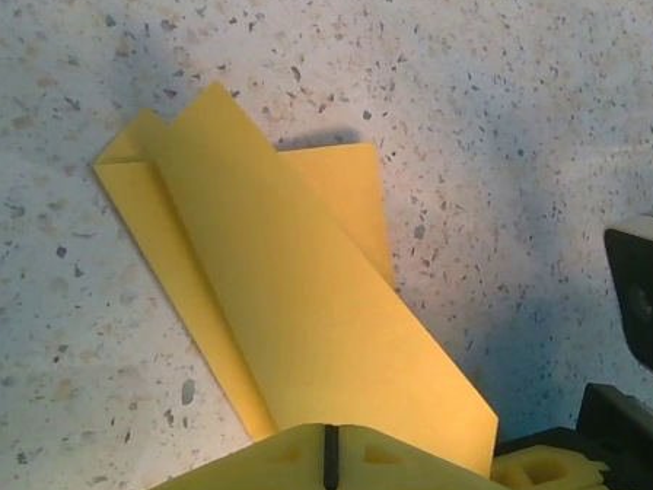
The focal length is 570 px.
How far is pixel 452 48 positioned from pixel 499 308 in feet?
0.296

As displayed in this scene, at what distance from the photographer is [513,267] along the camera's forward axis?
0.203 m

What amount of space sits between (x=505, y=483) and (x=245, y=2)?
0.464 feet

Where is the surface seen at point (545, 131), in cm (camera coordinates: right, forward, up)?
(8.6, 22.1, 4.4)

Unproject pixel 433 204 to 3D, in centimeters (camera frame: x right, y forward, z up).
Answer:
(3.4, 18.1, 1.3)

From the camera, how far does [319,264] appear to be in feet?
0.436

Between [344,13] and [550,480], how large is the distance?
0.460ft

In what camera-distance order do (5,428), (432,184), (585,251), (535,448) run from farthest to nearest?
(585,251), (432,184), (535,448), (5,428)

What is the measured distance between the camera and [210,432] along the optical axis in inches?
5.18

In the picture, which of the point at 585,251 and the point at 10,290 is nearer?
the point at 10,290

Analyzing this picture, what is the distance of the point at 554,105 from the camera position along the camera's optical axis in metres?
0.226

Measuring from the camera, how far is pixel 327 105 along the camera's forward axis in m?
0.159

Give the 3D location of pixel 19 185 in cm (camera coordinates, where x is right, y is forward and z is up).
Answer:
(-6.1, 11.2, 1.2)

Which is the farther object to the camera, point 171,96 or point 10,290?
point 171,96

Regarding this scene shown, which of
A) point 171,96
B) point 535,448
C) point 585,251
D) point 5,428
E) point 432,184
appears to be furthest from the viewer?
point 585,251

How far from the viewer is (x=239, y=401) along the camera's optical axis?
136mm

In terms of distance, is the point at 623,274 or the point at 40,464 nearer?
the point at 40,464

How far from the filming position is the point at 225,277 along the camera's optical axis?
0.132 m

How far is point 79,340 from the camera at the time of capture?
0.116m

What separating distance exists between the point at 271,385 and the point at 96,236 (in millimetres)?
52

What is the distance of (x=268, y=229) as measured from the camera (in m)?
0.131

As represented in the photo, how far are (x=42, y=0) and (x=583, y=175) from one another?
0.205 meters

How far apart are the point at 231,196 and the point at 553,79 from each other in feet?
0.522
